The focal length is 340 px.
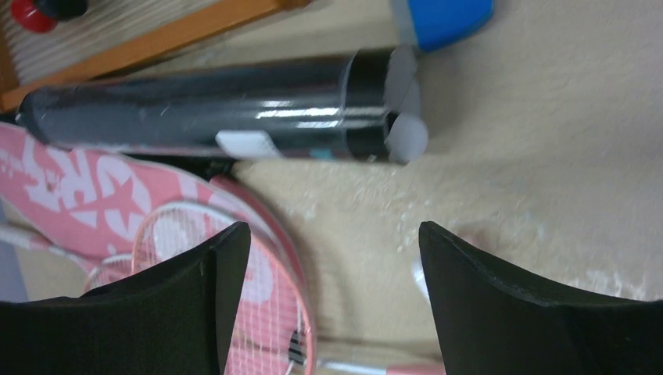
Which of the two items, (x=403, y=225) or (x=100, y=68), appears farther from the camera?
(x=100, y=68)

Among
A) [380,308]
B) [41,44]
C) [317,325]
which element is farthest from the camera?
[41,44]

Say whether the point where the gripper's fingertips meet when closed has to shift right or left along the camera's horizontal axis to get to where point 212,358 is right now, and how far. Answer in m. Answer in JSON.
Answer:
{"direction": "left", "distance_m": 0.037}

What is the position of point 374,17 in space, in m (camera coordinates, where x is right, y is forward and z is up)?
(0.024, 0.221, 0.115)

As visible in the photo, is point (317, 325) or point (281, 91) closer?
point (281, 91)

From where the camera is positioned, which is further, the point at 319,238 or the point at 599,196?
the point at 319,238

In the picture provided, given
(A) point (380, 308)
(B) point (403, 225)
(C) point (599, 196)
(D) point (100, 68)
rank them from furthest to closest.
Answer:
(D) point (100, 68)
(A) point (380, 308)
(B) point (403, 225)
(C) point (599, 196)

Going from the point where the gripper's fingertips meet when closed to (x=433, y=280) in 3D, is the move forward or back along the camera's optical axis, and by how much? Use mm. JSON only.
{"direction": "back", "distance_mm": 22}

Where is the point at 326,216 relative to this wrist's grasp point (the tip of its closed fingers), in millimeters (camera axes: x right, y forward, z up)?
(-7, 120, -3)

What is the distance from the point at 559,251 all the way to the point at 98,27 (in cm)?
46.0

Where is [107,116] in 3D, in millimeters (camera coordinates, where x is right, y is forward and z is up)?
(-188, 274, 62)

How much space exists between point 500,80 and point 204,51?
0.24m

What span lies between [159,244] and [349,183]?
0.23 m

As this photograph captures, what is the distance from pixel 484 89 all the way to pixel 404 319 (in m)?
0.17

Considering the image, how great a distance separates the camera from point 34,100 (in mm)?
325

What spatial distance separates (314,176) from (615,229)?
193 mm

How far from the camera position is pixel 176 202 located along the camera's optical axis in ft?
1.05

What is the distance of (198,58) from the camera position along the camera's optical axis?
0.30 m

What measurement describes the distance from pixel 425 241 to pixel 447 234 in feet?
0.06

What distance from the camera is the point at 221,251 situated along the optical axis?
112 mm

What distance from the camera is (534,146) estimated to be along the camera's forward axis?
0.634 ft

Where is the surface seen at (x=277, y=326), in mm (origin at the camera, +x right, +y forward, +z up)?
(-52, 294, -115)

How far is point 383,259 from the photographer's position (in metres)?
0.25

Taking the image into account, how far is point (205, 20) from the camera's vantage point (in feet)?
0.85

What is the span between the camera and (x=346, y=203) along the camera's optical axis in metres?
0.26

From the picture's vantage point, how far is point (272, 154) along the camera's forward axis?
8.54 inches

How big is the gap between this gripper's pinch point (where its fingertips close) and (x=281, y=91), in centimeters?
8.9
